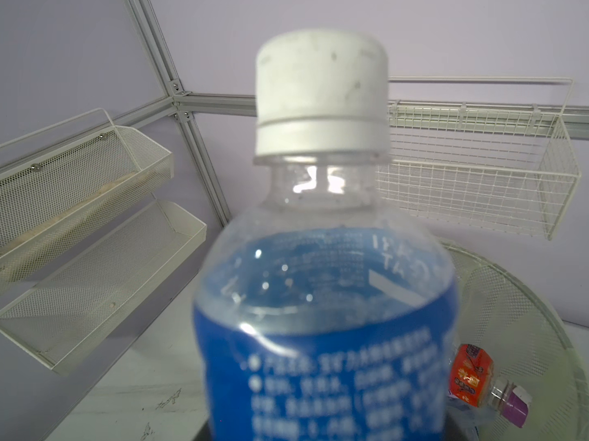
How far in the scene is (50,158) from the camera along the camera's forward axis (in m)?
0.520

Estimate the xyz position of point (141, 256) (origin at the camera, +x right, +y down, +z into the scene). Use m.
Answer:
(-0.337, 0.075, 0.665)

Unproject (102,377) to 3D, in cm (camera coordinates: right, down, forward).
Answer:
(-40.1, 31.1, 64.4)

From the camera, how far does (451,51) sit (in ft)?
1.180

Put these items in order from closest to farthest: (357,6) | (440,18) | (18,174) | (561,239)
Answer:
1. (440,18)
2. (357,6)
3. (561,239)
4. (18,174)

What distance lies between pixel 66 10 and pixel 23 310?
19.18 inches

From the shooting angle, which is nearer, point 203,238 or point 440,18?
point 440,18

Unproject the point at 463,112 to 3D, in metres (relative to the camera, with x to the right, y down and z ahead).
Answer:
(0.253, -0.151, 0.379)

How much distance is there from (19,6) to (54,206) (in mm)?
294

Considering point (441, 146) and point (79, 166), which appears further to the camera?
point (79, 166)

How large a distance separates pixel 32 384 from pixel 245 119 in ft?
2.060

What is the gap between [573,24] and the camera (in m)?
0.282

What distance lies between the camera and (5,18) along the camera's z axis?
18.30 inches

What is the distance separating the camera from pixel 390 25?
0.381m

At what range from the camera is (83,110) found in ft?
1.849

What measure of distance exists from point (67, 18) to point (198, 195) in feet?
1.374

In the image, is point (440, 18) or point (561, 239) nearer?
point (440, 18)

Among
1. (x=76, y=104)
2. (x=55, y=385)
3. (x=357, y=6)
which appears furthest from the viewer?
(x=55, y=385)

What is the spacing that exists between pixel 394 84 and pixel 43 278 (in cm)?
68.7

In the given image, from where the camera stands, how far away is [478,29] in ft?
1.085

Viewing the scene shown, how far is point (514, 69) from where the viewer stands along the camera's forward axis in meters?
0.334

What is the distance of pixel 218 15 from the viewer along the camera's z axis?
1.710ft

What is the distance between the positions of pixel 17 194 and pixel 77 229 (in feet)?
0.418
